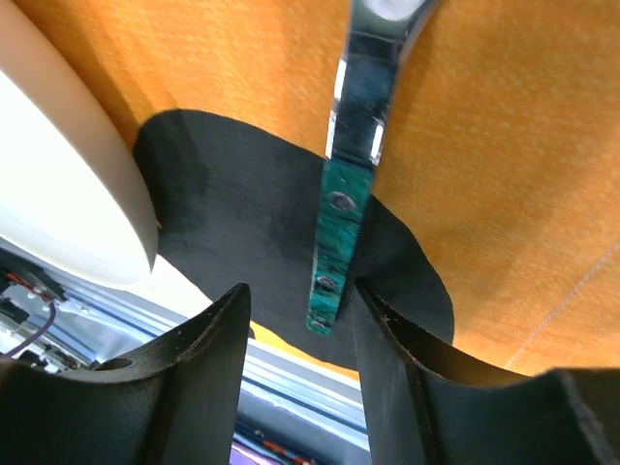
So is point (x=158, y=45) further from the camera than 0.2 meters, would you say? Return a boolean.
false

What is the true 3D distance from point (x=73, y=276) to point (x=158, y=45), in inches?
13.6 inches

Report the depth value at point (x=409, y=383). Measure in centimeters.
6.9 centimeters

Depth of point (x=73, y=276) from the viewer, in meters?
0.365 meters

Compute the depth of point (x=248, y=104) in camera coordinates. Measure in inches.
3.7 inches

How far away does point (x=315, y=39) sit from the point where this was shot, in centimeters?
7.5 centimeters

